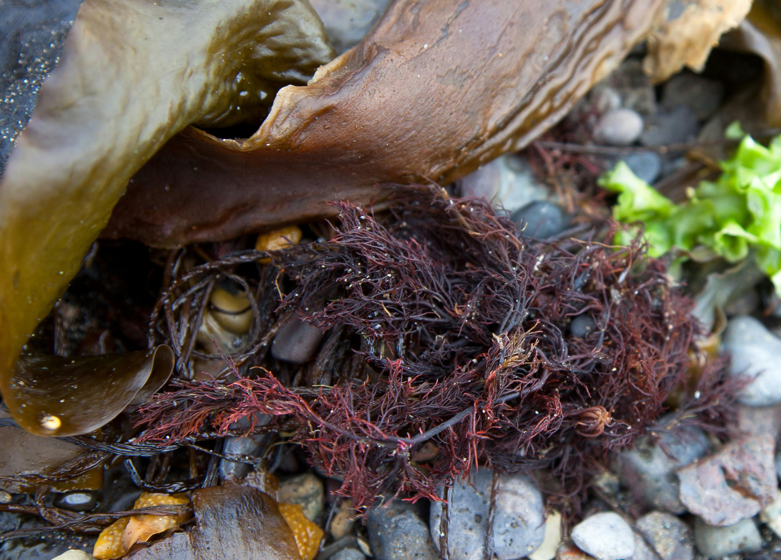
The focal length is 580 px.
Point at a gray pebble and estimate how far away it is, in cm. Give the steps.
Pixel: (661, 466)
Edge pixels: (635, 496), (696, 428)
Size in pixels = sqrt((696 - 635)^2 + (496 - 428)^2) = 91 px
Physical size: about 3.2 cm
Distance from the camera = focal length * physical size / size in pixels = 580 * 3.2 / 91 = 20.4 cm
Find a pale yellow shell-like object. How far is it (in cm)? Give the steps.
Pixel: (231, 310)
Edge pixels: (213, 289), (248, 332)
Size in pixels = sqrt((248 - 213)^2 + (332 - 289)^2) = 55 px
Physical size: about 1.9 cm
Distance from the camera = focal length * physical size / size in pixels = 580 * 1.9 / 55 = 20.0 cm
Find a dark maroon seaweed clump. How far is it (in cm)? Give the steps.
Pixel: (457, 352)
Edge pixels: (145, 410), (696, 332)
Size in pixels = sqrt((696 - 145)^2 + (410 - 332)^2) = 556 px
Physical size: about 17.2 cm
Distance from the camera = focal length * physical size / size in pixels = 580 * 17.2 / 556 = 17.9 cm
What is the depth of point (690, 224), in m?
0.23
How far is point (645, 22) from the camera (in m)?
0.22
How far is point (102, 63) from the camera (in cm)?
14.1
